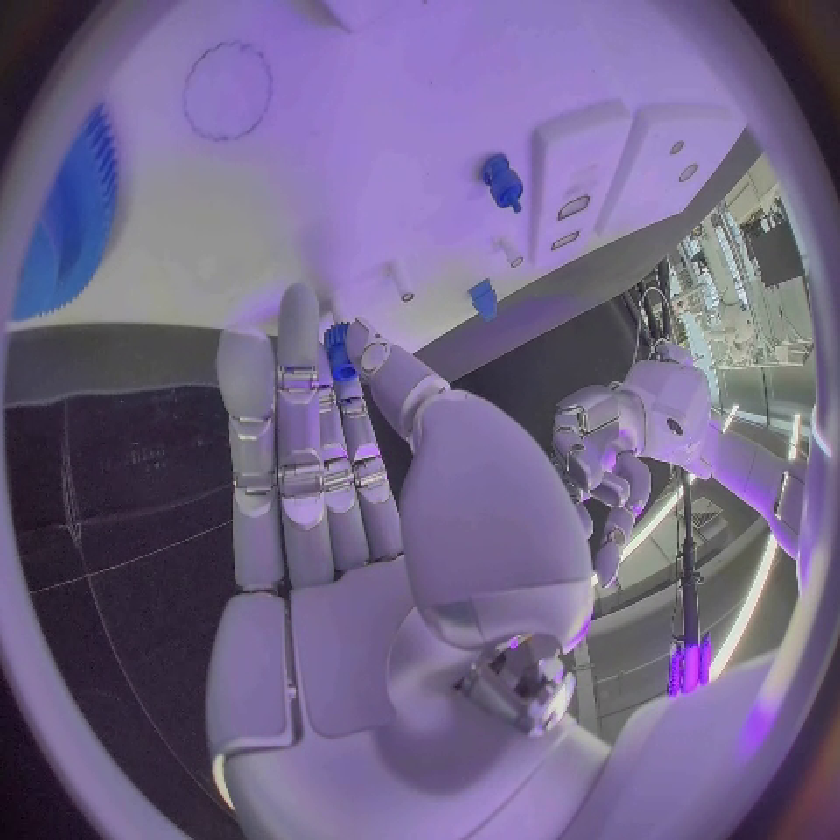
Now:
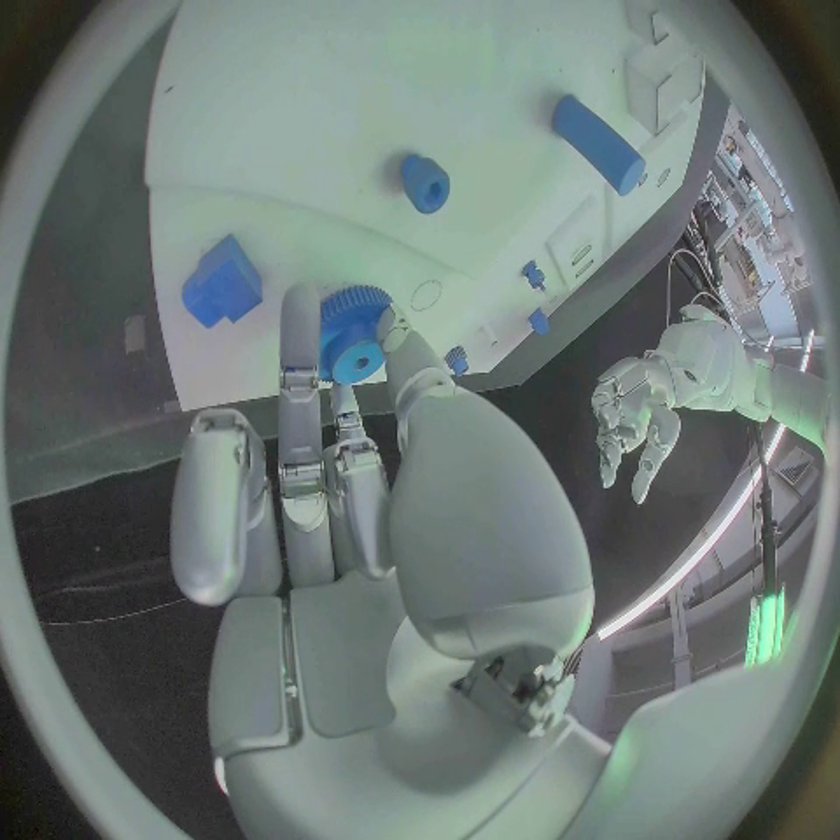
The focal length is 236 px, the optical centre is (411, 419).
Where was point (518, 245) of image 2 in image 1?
[488, 88]
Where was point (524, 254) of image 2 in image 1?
[493, 125]
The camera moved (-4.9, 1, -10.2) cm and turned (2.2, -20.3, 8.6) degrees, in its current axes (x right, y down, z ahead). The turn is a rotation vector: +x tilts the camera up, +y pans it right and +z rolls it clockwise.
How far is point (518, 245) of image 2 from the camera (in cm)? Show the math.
Same point in image 1: (488, 88)
Lens distortion: too large to triangulate
Depth by eye ≈ 14.1 cm
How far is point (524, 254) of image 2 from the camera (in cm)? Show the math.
Same point in image 1: (493, 125)
Lens distortion: too large to triangulate
Depth by eye ≈ 15.1 cm
